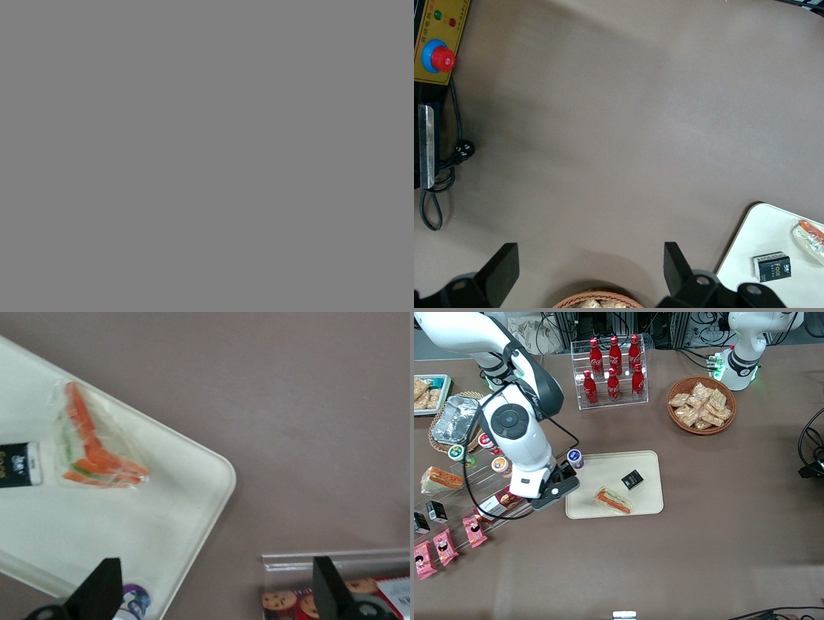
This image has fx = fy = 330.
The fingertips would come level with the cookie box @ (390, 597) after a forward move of 21 cm.
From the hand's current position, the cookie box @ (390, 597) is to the right.
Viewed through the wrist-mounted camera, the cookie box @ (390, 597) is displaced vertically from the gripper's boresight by 15 cm down.
